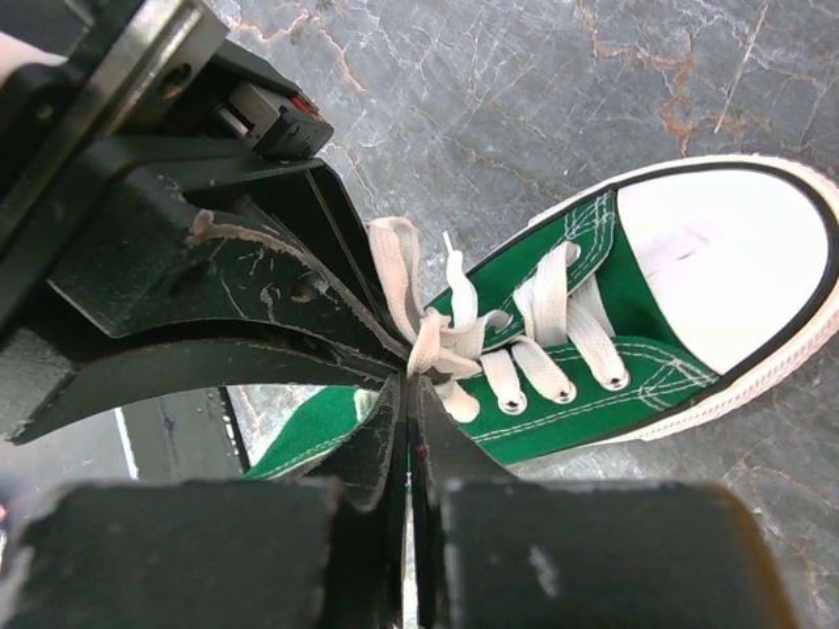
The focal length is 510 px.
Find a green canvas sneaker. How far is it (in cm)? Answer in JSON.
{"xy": [662, 295], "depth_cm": 15.9}
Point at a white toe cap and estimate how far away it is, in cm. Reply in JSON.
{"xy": [729, 243], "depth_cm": 15.3}
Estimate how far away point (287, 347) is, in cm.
11.9
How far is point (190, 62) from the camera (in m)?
0.070
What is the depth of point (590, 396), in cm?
17.0
